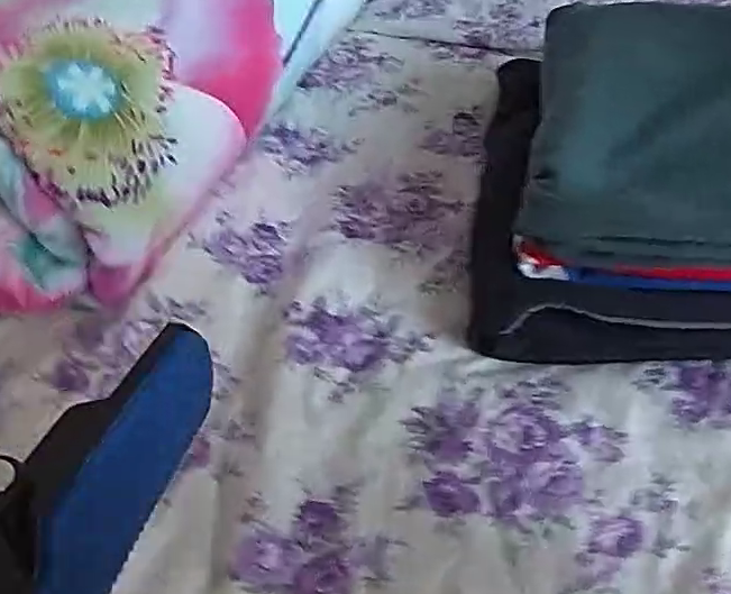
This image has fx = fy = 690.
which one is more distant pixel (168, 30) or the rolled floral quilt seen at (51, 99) pixel (168, 30)
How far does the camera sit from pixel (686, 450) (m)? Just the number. 0.241
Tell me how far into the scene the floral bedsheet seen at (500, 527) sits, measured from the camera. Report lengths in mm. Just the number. 230
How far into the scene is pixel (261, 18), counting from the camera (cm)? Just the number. 35.9
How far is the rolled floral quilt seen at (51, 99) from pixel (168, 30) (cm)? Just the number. 7.8
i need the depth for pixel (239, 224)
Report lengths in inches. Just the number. 13.6
